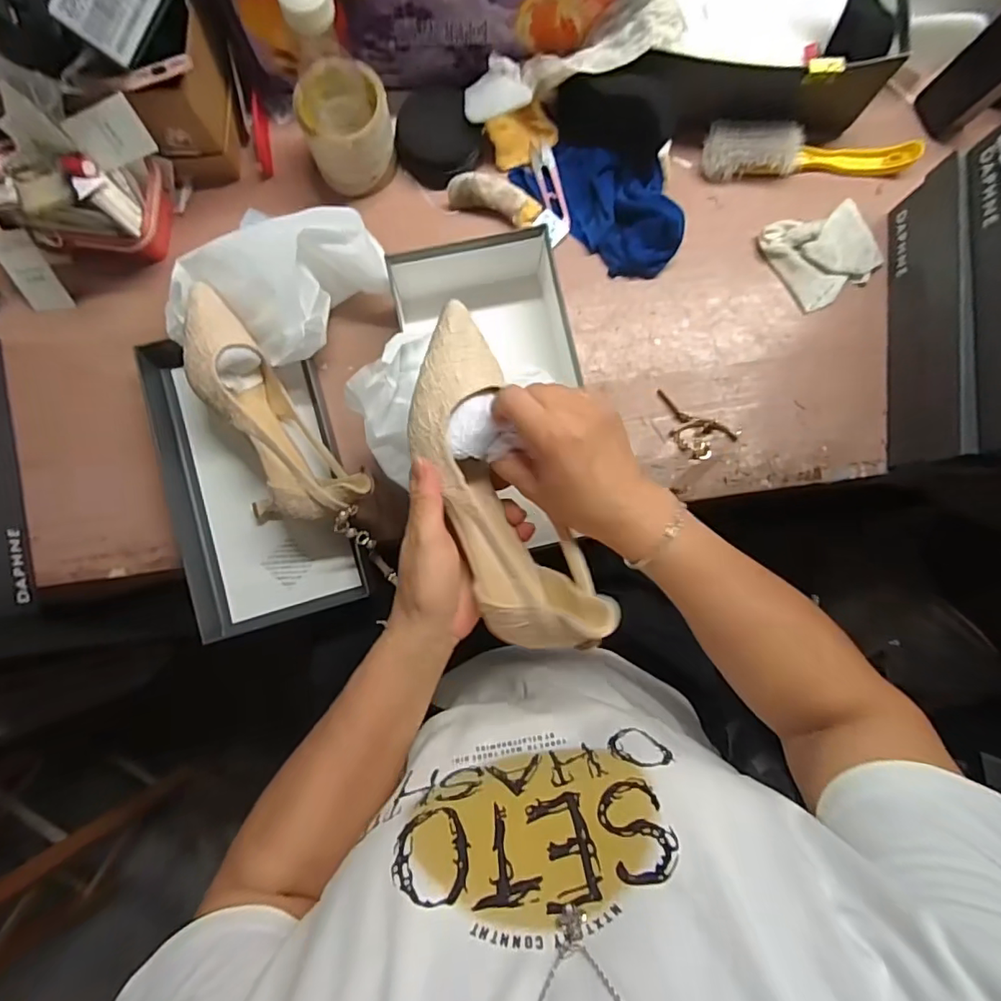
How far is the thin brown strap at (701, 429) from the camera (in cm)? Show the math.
Opposite edges: (656, 393), (738, 439)
True size across the line of sight ≈ 9.9 cm
Apparent size = √((738 − 656)² + (439 − 393)²) = 94 px
Focal length ≈ 540 px
Depth = focal length × true size ÷ apparent size = 540 × 9.9 ÷ 94 = 56.9 cm
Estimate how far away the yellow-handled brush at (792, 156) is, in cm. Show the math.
Opposite edges: (700, 151), (924, 151)
True size across the line of sight ≈ 24.8 cm
Apparent size = 924 − 700 = 224 px
Depth = focal length × true size ÷ apparent size = 540 × 24.8 ÷ 224 = 59.8 cm
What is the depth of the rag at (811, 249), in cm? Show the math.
Opposite edges: (778, 278), (866, 223)
True size across the line of sight ≈ 11.5 cm
Apparent size = √((866 − 778)² + (278 − 223)²) = 104 px
Depth = focal length × true size ÷ apparent size = 540 × 11.5 ÷ 104 = 59.7 cm
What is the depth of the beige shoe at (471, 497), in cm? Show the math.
Opposite edges: (437, 320), (597, 644)
True size across the line of sight ≈ 25.0 cm
Apparent size = √((597 − 437)² + (644 − 320)²) = 361 px
Depth = focal length × true size ÷ apparent size = 540 × 25.0 ÷ 361 = 37.4 cm
